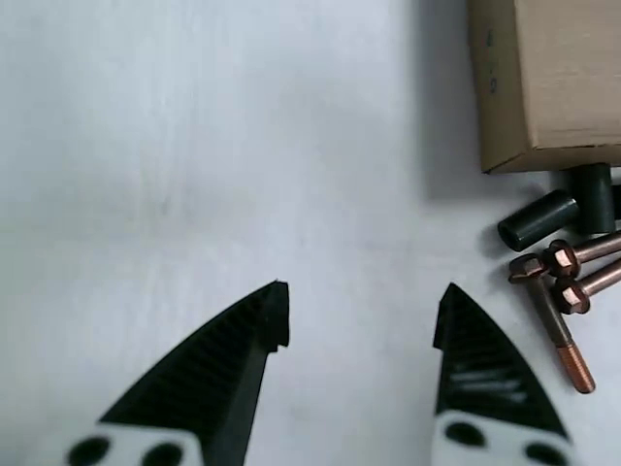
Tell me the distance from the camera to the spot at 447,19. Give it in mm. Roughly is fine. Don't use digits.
two hundred thirty-two millimetres

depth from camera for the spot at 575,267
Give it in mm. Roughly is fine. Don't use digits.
two hundred eleven millimetres

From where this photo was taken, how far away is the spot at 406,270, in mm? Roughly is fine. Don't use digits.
two hundred twenty-eight millimetres

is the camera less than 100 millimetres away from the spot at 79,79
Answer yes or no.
no

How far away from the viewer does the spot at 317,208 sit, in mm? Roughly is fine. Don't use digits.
two hundred twenty-nine millimetres

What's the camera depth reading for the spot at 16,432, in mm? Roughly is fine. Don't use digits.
two hundred twenty-six millimetres

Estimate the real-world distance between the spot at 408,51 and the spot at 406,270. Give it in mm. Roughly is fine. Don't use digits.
one hundred fourteen millimetres

